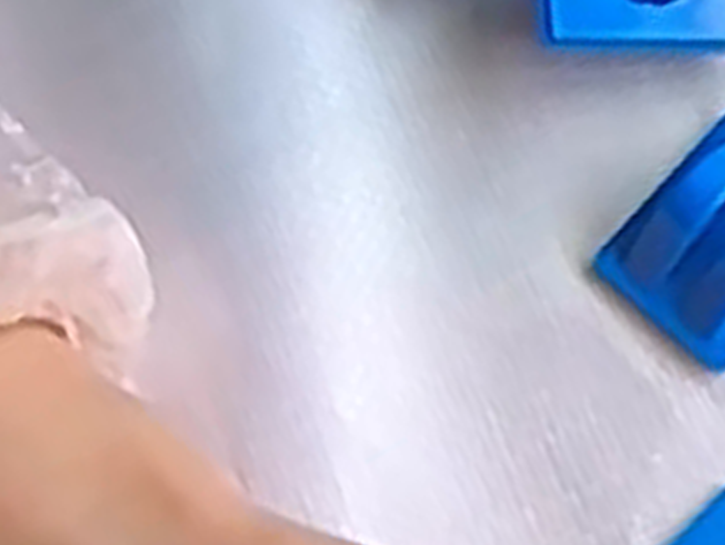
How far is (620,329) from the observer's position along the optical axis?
14.00 inches

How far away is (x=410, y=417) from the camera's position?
13.97 inches

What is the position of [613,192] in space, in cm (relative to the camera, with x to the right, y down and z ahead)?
(5.0, -1.6, 36.3)

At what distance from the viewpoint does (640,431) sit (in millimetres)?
350

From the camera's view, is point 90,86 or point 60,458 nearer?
point 60,458

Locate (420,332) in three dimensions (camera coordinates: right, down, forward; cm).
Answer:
(1.1, 1.2, 35.9)

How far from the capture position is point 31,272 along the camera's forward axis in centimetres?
31.8

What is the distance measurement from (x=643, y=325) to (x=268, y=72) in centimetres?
9.3

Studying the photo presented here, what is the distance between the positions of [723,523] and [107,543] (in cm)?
11.4

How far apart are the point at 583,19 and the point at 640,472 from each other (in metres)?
0.089

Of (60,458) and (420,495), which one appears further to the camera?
(420,495)

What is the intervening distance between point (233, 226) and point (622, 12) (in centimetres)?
8.9

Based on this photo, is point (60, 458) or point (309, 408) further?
point (309, 408)

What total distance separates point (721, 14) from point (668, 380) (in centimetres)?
7.4

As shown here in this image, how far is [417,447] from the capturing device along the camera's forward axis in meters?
0.353

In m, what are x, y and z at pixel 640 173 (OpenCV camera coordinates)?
(0.056, -0.020, 0.362)

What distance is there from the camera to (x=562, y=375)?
355 millimetres

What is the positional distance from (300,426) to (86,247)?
58 mm

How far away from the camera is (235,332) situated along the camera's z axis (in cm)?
36.4

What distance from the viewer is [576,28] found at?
35.4 centimetres

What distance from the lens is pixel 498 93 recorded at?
1.230ft
